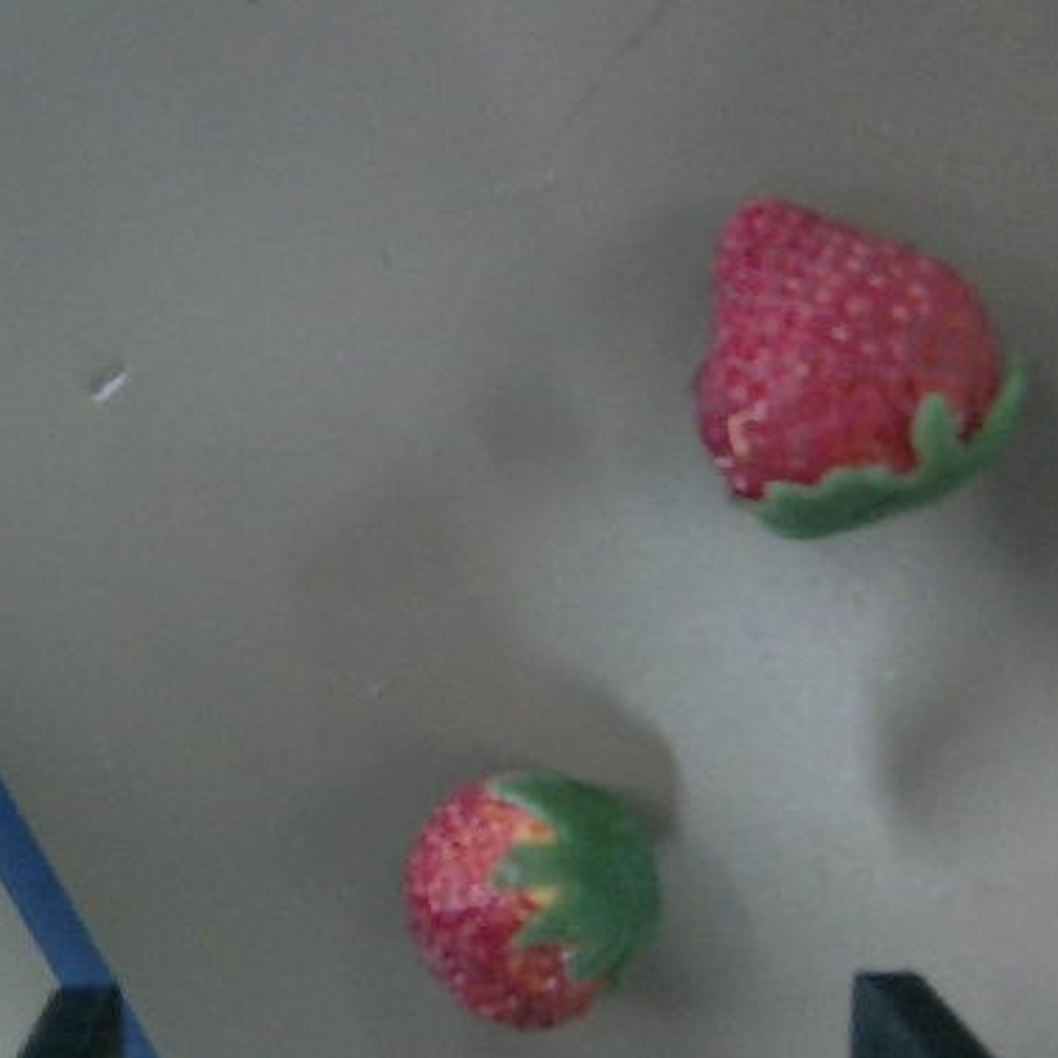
[request] How far does the camera sit from the strawberry @ (855, 384)? Answer in inches.
[reply] 4.9
[request] open gripper how much for the strawberry @ (855, 384)? Answer in inches.
[reply] 1.2
